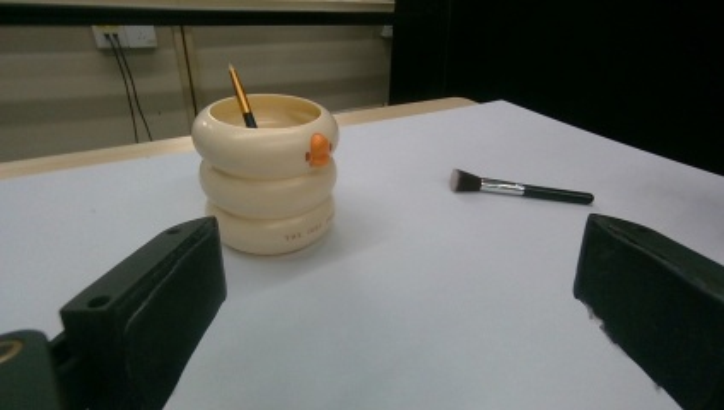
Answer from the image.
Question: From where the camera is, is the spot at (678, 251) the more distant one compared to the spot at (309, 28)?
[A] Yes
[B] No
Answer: B

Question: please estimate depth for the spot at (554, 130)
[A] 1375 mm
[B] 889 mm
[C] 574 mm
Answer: C

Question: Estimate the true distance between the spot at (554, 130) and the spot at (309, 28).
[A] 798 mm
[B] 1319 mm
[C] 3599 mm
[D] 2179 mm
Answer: B

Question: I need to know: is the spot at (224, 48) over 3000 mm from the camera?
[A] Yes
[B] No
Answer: B

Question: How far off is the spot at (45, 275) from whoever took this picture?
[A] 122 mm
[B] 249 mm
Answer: B

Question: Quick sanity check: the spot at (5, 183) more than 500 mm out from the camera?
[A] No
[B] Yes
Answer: A

